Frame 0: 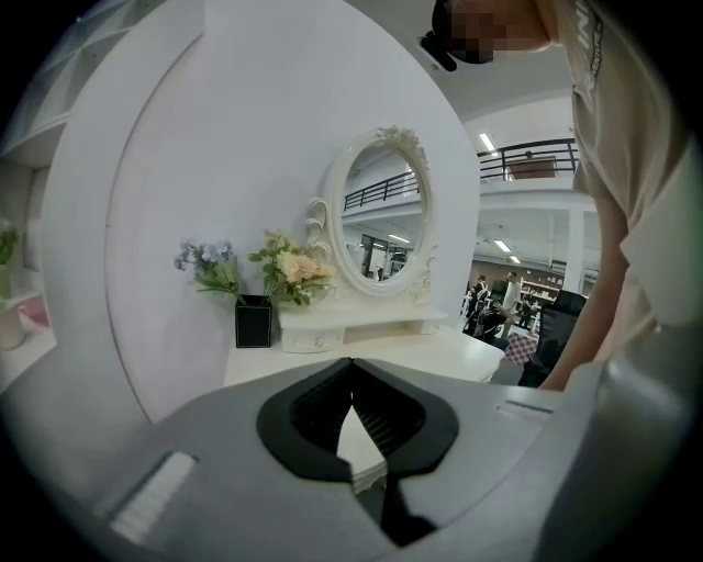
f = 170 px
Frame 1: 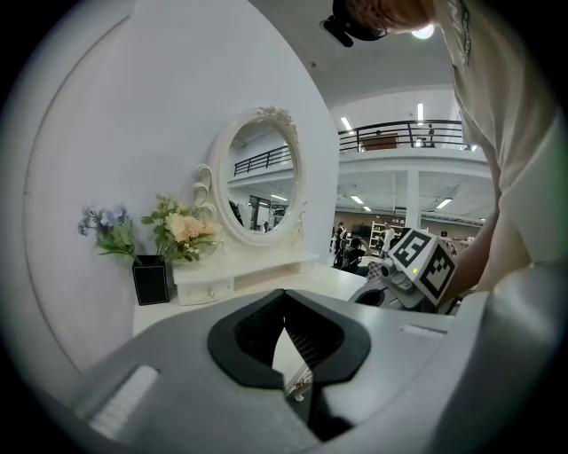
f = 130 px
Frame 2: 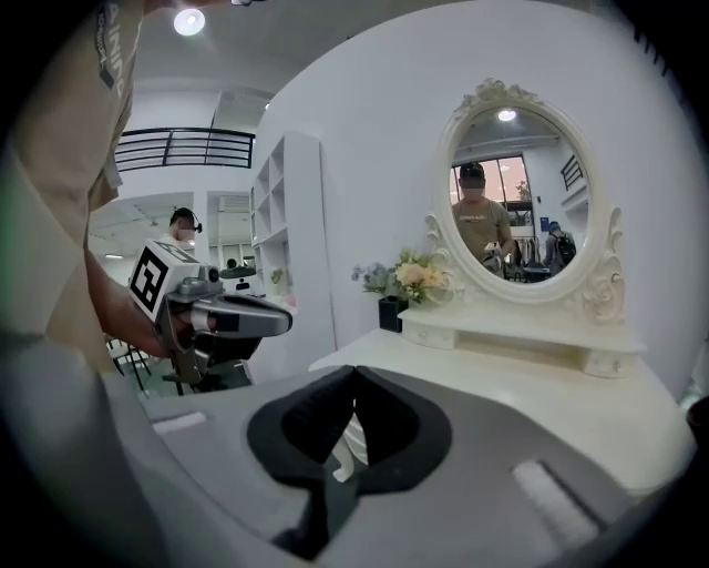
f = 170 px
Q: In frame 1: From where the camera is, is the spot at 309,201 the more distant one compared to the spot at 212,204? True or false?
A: true
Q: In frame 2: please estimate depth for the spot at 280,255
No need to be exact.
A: 1.53 metres
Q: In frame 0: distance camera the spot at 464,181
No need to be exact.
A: 0.90 metres
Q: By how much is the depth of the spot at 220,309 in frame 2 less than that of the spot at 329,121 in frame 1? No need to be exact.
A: 0.98 metres
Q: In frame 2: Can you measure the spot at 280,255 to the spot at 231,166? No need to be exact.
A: 2.37 metres
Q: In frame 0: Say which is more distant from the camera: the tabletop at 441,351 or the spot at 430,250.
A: the spot at 430,250
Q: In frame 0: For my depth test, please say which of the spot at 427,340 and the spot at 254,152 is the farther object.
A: the spot at 427,340
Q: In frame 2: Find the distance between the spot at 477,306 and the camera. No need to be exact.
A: 0.48 metres
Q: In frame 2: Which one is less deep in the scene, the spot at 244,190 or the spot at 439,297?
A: the spot at 439,297
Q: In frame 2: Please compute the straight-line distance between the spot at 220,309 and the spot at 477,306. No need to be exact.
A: 0.63 metres
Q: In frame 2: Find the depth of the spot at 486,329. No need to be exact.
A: 0.37 metres
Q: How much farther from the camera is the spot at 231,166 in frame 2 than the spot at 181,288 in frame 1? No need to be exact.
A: 1.89 metres
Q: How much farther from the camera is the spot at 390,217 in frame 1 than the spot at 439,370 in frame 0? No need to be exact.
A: 4.81 metres
